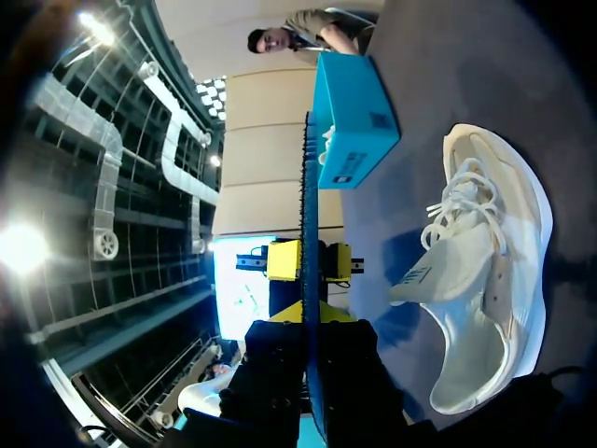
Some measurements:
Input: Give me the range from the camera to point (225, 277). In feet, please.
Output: 5.7 ft
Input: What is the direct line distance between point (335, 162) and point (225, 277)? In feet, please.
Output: 5.4 ft
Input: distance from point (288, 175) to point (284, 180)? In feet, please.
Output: 0.3 ft
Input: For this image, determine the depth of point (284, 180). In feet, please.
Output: 7.3 ft
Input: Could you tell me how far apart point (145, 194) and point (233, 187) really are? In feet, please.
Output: 13.7 ft
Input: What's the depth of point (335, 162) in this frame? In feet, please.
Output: 1.6 ft
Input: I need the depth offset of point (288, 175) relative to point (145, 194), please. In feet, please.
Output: -5.8 ft
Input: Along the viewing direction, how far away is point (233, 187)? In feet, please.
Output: 7.1 ft
